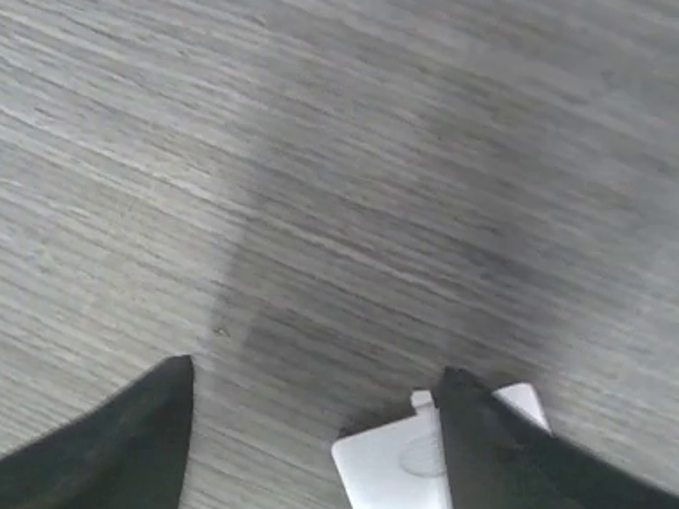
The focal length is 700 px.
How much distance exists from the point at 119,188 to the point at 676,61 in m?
0.122

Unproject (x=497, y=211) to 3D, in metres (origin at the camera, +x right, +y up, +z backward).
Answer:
(0.033, 0.009, -0.149)

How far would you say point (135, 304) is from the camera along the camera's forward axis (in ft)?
0.550

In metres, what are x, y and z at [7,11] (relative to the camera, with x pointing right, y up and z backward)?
(-0.077, 0.056, -0.161)

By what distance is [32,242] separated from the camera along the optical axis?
170mm

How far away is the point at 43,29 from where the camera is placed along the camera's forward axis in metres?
0.160

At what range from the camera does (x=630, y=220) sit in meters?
0.144

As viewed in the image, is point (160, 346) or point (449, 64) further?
point (160, 346)

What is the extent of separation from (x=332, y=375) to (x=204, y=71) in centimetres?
7.4

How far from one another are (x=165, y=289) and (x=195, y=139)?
3.6 centimetres

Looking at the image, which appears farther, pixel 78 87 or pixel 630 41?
pixel 78 87

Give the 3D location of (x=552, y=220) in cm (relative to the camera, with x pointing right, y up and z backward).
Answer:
(4.5, 0.7, -14.7)

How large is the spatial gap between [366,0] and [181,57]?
4.2cm

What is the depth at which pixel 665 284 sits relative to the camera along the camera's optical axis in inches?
5.71

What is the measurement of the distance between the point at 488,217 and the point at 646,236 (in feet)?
0.106

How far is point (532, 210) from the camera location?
14.7 cm

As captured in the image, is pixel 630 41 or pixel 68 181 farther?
pixel 68 181

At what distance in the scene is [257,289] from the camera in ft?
0.530

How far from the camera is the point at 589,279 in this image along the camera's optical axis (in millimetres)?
148

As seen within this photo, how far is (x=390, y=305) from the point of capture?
15.6cm

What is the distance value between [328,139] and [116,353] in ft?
0.247
